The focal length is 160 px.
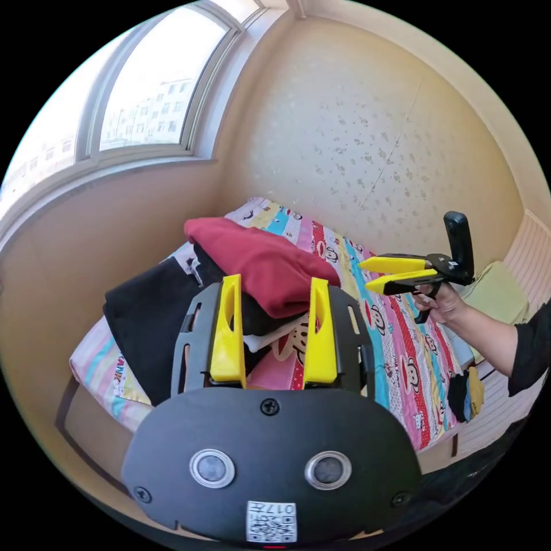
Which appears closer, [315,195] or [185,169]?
[185,169]

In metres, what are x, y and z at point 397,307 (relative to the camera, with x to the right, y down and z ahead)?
(0.873, 0.191, 0.981)

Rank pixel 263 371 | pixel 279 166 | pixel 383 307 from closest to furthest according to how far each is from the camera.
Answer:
pixel 263 371, pixel 383 307, pixel 279 166

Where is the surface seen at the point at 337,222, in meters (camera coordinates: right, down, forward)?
(0.588, -0.575, 1.454)

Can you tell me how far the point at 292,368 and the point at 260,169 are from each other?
1.600m

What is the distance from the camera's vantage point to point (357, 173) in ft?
3.753

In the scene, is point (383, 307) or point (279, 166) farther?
point (279, 166)

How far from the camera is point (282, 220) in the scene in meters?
1.255

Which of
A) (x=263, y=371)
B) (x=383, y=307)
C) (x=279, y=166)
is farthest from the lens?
(x=279, y=166)

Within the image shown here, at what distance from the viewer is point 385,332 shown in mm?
743

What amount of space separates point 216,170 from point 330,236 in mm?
1241

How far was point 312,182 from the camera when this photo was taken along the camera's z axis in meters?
1.298

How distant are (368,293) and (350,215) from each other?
841 millimetres

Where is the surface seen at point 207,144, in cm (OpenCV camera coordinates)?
(-59.6, -117.1, 100.9)

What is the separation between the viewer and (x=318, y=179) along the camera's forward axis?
1272mm

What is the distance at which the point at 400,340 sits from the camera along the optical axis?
2.443 ft

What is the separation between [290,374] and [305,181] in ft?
4.894

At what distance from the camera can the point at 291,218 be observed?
1.351 metres

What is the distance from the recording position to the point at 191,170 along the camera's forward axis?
1005 millimetres

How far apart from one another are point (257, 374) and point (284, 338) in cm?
15.3

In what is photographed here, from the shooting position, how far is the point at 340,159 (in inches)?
43.95

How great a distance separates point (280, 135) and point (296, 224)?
0.857m
